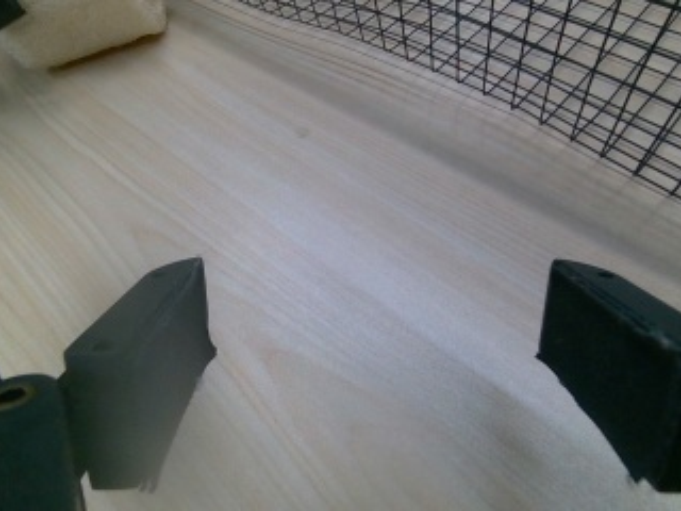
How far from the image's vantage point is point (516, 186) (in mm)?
170

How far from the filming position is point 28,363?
6.56 inches

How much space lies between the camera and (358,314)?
0.508 feet

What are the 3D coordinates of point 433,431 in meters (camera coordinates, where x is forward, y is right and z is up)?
(0.132, 0.026, -0.050)

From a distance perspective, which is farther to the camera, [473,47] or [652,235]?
[473,47]

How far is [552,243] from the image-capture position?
15.5 centimetres

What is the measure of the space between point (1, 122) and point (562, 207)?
0.934 ft

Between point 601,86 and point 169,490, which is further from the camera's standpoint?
point 601,86

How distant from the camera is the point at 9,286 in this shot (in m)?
0.188

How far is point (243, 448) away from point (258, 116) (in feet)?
0.474

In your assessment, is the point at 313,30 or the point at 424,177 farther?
the point at 313,30

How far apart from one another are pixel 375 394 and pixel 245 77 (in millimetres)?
170

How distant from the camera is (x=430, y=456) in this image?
129mm

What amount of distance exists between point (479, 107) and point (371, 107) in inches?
1.81

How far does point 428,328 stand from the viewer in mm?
148

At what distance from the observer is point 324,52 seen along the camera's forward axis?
0.753ft

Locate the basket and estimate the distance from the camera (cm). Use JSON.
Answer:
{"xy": [562, 86], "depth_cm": 19.2}

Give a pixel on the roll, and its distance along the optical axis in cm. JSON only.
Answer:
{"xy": [73, 26], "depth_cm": 24.5}

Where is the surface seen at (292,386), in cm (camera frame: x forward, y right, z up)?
(14.6, -1.5, -4.1)
